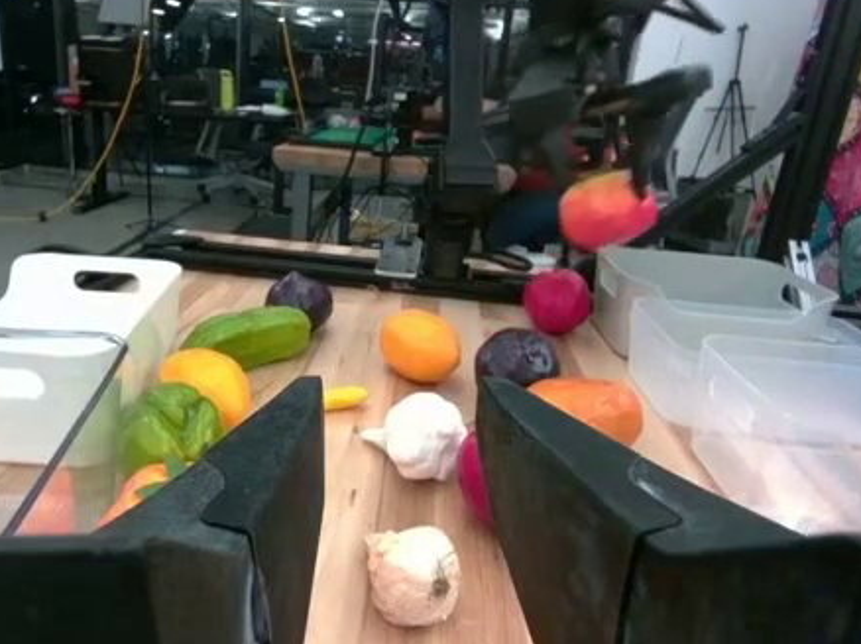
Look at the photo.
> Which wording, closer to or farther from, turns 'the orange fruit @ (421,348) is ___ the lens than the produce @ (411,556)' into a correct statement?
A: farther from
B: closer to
A
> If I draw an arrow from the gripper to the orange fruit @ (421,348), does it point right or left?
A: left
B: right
B
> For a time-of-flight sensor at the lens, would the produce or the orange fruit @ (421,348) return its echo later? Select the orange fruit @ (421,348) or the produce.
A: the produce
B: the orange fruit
B
